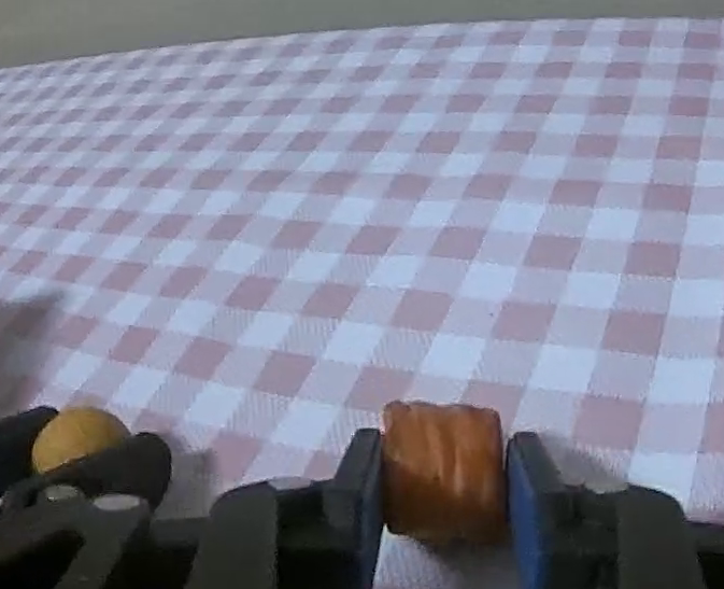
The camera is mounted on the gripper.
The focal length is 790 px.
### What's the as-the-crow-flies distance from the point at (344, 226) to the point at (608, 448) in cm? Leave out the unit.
12.8

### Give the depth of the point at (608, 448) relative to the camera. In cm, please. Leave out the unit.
17.0

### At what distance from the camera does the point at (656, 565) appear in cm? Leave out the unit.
7.6

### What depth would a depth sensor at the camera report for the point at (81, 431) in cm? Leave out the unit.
18.5

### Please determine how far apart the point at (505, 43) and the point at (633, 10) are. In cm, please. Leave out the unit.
7.4

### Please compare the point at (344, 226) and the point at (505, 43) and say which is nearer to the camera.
point at (344, 226)

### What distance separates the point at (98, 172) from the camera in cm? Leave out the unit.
35.8

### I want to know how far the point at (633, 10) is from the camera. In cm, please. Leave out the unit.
36.4

